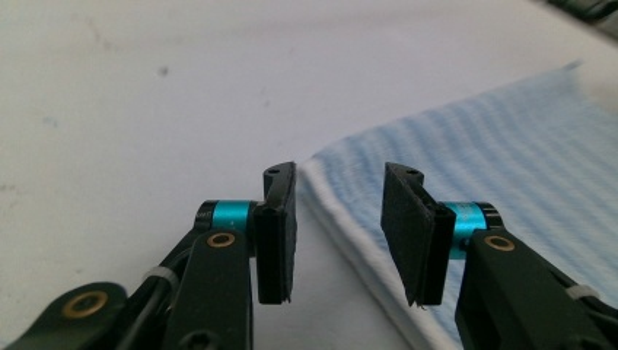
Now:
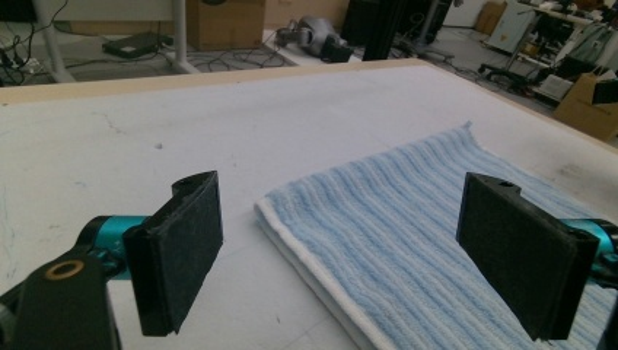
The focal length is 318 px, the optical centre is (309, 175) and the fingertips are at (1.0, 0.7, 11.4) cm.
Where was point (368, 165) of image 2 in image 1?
[450, 118]
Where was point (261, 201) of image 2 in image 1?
[308, 166]
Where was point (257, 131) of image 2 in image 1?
[295, 62]
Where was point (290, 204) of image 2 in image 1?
[348, 172]
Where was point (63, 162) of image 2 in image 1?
[27, 90]
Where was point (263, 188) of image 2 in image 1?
[305, 142]
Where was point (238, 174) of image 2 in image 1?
[271, 118]
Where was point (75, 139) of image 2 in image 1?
[46, 56]
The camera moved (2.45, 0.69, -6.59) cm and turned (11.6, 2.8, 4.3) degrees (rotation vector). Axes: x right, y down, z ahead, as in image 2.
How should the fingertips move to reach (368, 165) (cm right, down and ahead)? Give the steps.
Match in image 1: (450, 118)
Lens distortion: small
Without the rotation = (450, 118) rotated by (-11.6, -2.8, -4.3) degrees = (427, 174)
Parallax in x = 427 − 368 = 59 px
Pixels from centre = 427 − 309 = 118 px
Depth = (focal length × move right − pixels from centre × move ahead) ÷ parallax = (318 × 2.45 − 118 × (-6.59)) ÷ 59 = (779.1 − (-777.62)) ÷ 59 = 1556.72 ÷ 59 = 26.4 cm
Right of the camera = (x − centre x) × depth ÷ focal length = (368 − 309) × 26.4 ÷ 318 = 4.9 cm
Down from the camera = (y − centre y) × depth ÷ focal length = (165 − 175) × 26.4 ÷ 318 = -0.8 cm
Offset = (right, down, depth) − fingertips = (4.9, -0.8, 26.4) − (1.0, 0.7, 11.4) = (3.9, -1.5, 15.0) cm
Between the fingers? no
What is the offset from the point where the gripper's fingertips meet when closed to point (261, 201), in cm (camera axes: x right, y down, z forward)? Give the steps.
Match in image 1: (308, 166)
Lens distortion: small
Without the rotation = (308, 166) rotated by (-11.6, -2.8, -4.3) degrees = (294, 232)
Parallax in x = 294 − 261 = 33 px
Pixels from centre = 294 − 309 = -15 px
Depth = (focal length × move right − pixels from centre × move ahead) ÷ parallax = (318 × 2.45 − (-15) × (-6.59)) ÷ 33 = (779.1 − 98.85) ÷ 33 = 680.25 ÷ 33 = 20.6 cm
Right of the camera = (x − centre x) × depth ÷ focal length = (261 − 309) × 20.6 ÷ 318 = -3.1 cm
Down from the camera = (y − centre y) × depth ÷ focal length = (201 − 175) × 20.6 ÷ 318 = 1.7 cm
Offset = (right, down, depth) − fingertips = (-3.1, 1.7, 20.6) − (1.0, 0.7, 11.4) = (-4.1, 1.0, 9.2) cm
Between the fingers? no
